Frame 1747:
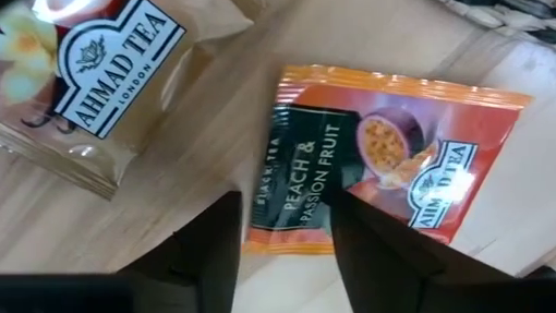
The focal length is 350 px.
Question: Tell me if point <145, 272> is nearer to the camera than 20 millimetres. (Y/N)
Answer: N

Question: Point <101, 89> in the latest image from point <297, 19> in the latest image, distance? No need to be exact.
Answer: approximately 49 millimetres

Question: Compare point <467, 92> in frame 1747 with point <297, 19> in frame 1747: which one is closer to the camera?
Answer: point <297, 19> in frame 1747

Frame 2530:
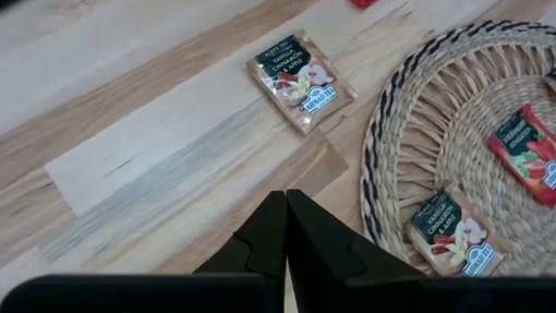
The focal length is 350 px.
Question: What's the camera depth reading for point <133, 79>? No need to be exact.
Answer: approximately 249 millimetres

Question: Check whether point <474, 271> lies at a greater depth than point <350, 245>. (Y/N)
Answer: Y

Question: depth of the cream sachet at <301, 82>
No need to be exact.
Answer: approximately 277 millimetres

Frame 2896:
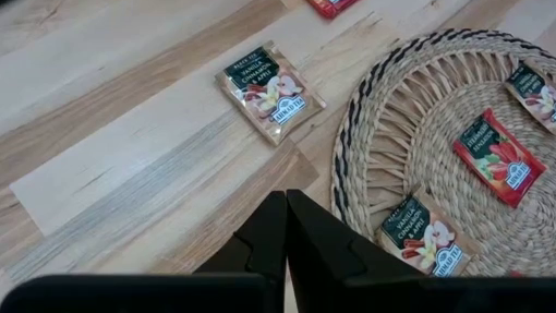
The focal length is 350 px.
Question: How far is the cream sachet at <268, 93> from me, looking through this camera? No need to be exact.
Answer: approximately 279 millimetres

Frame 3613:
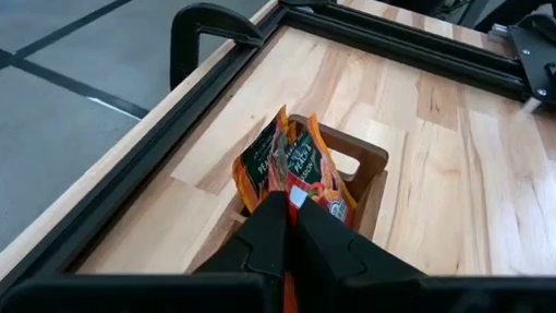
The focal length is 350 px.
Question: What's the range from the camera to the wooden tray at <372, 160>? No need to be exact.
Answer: approximately 220 millimetres

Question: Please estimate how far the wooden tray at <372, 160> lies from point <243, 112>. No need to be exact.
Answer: approximately 138 millimetres

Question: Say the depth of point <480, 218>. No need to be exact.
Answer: approximately 282 millimetres

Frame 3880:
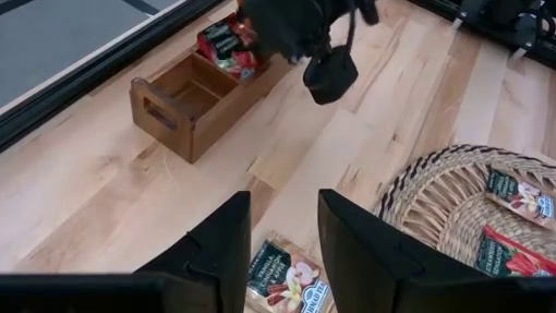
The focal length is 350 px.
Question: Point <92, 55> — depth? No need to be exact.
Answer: approximately 370 millimetres

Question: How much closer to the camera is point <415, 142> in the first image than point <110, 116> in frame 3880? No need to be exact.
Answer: 227 millimetres

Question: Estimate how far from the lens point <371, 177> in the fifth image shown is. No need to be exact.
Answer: approximately 366 millimetres

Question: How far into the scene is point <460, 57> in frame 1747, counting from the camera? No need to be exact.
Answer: approximately 101 millimetres

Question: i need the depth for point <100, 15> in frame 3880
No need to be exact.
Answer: approximately 1646 millimetres

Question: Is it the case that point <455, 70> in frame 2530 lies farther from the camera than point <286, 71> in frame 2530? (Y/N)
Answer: Y

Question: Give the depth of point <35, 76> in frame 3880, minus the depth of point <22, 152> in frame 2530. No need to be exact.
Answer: 1133 millimetres

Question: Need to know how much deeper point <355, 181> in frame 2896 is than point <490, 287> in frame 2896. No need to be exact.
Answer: approximately 244 millimetres

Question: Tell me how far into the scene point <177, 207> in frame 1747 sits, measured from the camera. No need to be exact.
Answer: approximately 104 millimetres

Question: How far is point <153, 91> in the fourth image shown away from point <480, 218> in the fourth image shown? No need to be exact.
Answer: approximately 1577 millimetres

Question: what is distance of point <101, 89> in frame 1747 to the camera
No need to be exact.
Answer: approximately 79 millimetres

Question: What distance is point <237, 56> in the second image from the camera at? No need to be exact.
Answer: approximately 274 millimetres

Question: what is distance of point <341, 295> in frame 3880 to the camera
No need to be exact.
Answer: approximately 88 millimetres

